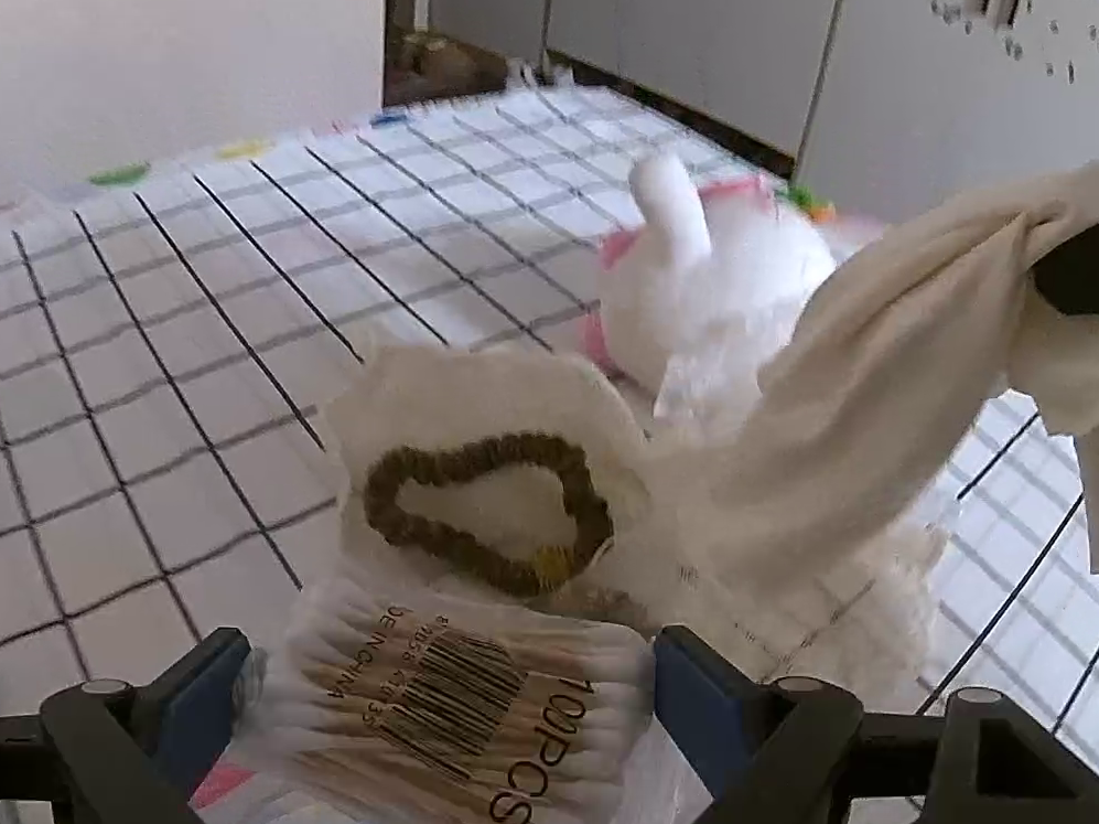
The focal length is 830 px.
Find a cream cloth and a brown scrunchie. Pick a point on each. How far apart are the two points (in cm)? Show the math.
Cream cloth: pixel (934, 319), depth ≈ 14.1 cm
Brown scrunchie: pixel (517, 449), depth ≈ 27.6 cm
Offset across the image ≈ 7.7 cm
Depth offset = 27.6 − 14.1 = 13.5 cm
Distance = √(offset across the image² + depth offset²) = √(7.7² + 13.5²) = 15.5 cm
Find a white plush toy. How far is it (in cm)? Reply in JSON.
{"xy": [725, 259], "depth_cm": 28.7}
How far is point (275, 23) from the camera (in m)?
1.135
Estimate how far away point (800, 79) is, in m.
1.880
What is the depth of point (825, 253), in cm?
29.6
